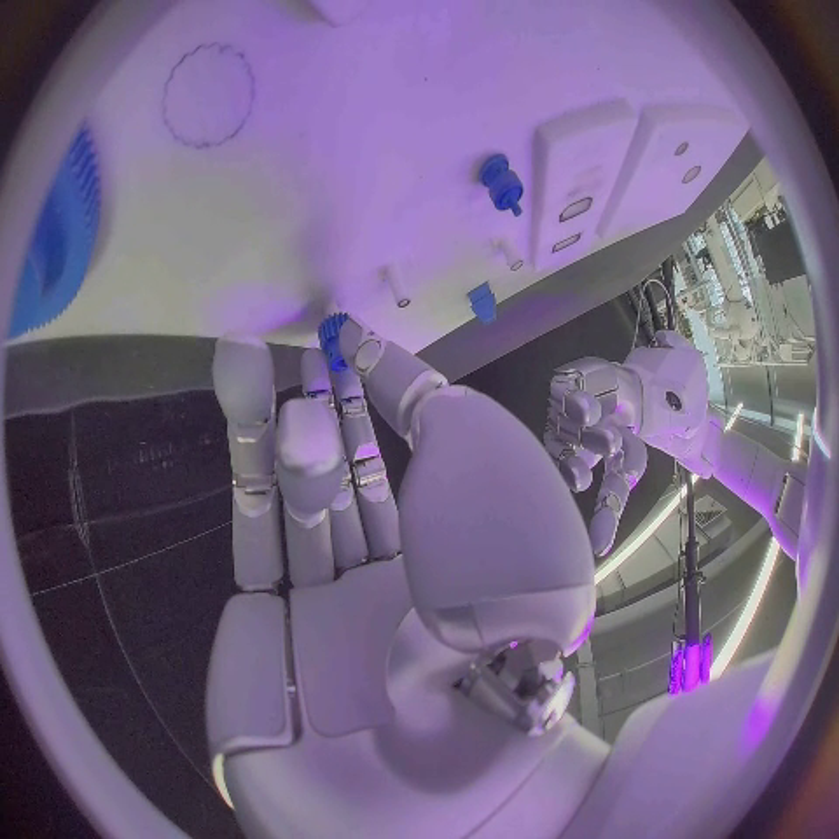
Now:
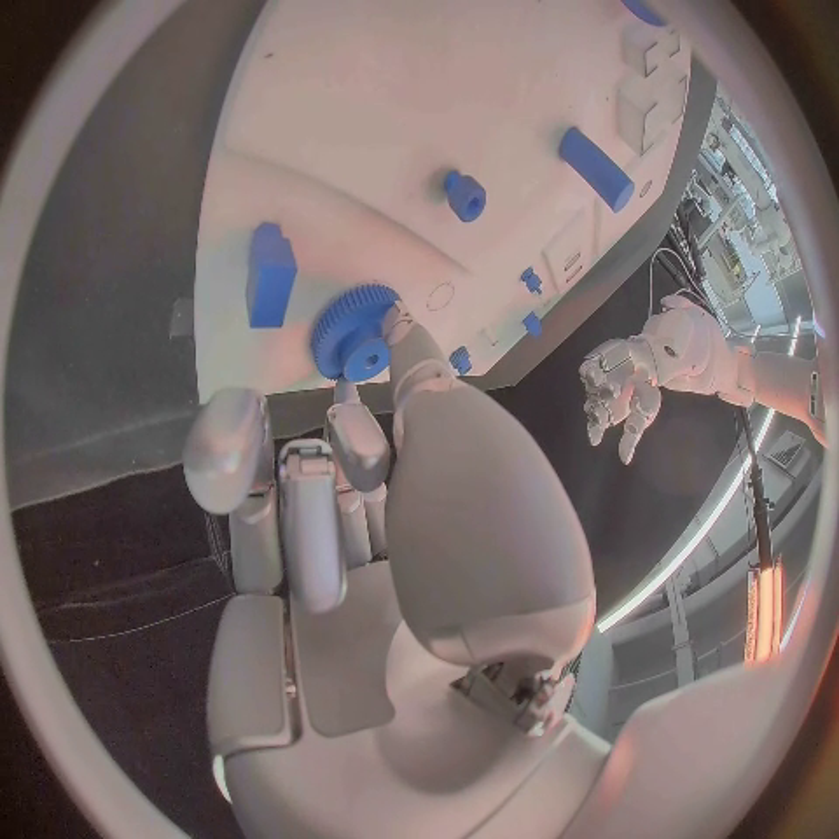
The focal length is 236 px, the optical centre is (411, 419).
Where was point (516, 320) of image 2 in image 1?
[457, 285]
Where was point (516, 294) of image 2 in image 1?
[465, 218]
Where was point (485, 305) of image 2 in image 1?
[387, 201]
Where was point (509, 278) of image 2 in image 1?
[453, 154]
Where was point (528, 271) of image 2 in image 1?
[499, 164]
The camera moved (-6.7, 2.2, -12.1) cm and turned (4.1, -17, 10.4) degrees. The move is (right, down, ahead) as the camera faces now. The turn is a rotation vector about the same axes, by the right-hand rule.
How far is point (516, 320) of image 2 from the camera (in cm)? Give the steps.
Match in image 1: (457, 285)
Lens distortion: too large to triangulate
Depth by eye ≈ 28.5 cm
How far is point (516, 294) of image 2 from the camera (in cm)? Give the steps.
Match in image 1: (465, 218)
Lens distortion: too large to triangulate
Depth by eye ≈ 22.1 cm
